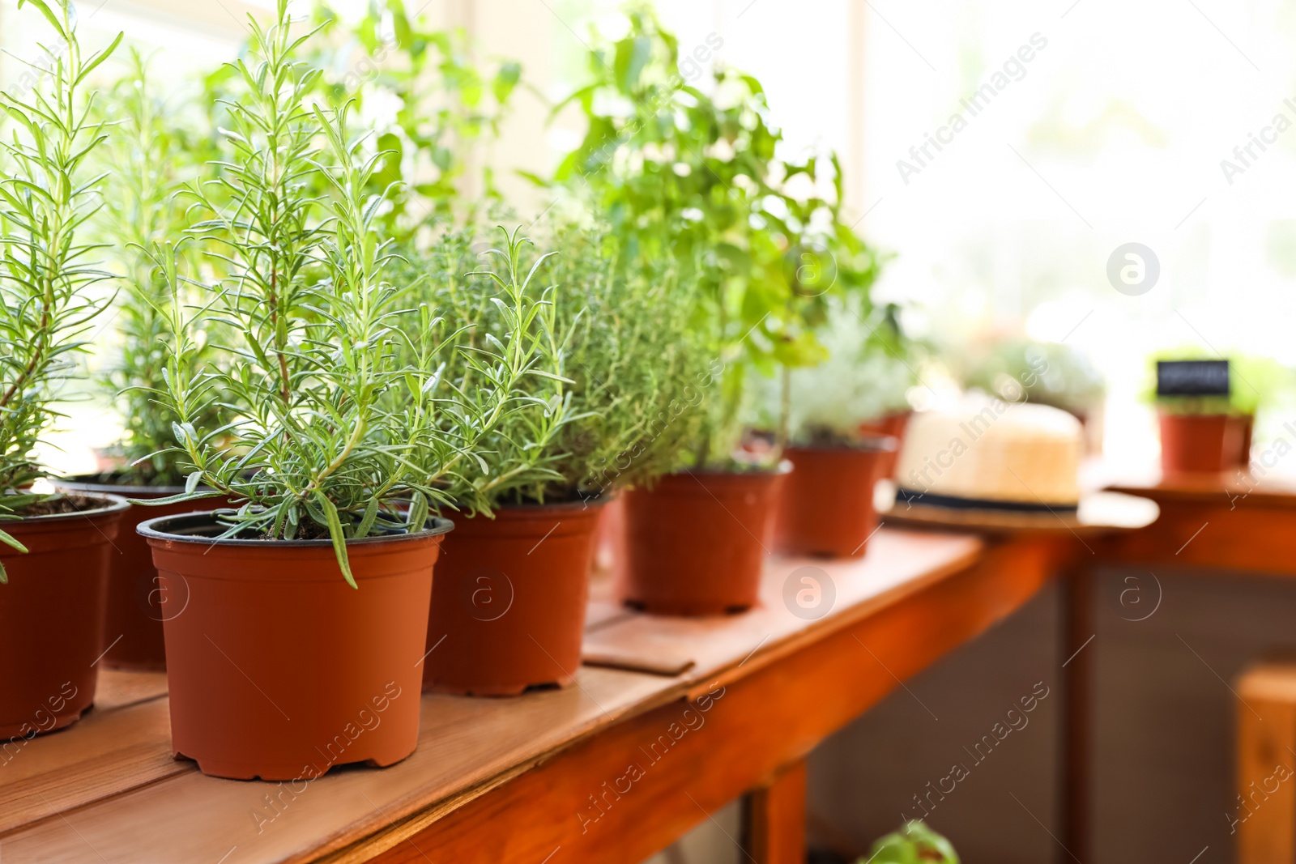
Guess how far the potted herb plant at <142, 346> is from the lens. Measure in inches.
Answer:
34.3 inches
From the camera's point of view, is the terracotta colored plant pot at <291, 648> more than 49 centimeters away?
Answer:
yes
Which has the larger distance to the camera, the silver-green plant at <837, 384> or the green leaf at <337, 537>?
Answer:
the silver-green plant
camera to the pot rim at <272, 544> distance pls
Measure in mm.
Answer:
681 millimeters
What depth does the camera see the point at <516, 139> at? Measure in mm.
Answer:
1356 millimeters
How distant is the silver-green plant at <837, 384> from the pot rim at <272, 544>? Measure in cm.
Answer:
73.6 centimeters
